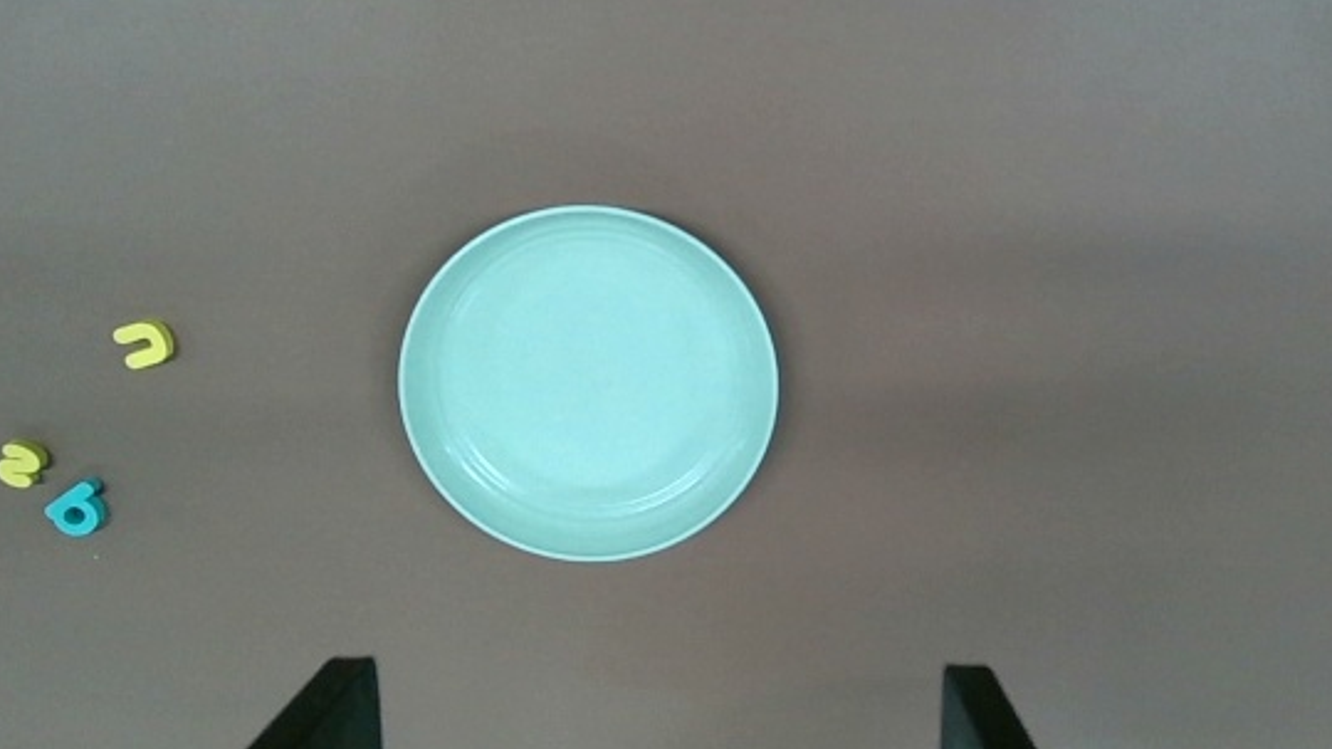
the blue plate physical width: 19.7 cm
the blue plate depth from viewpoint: 52.1 cm
